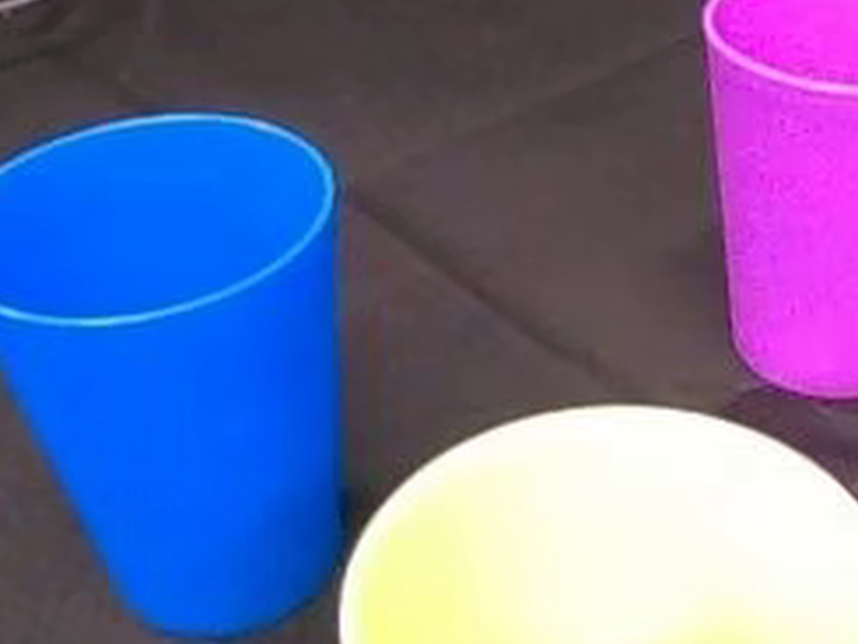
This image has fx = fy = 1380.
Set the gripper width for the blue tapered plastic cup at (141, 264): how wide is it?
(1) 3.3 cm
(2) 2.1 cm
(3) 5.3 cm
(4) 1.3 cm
3
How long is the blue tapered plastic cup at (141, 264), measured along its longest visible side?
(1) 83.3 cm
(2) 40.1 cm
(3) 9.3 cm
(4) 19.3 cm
3
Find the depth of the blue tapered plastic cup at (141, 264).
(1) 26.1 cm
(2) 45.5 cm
1
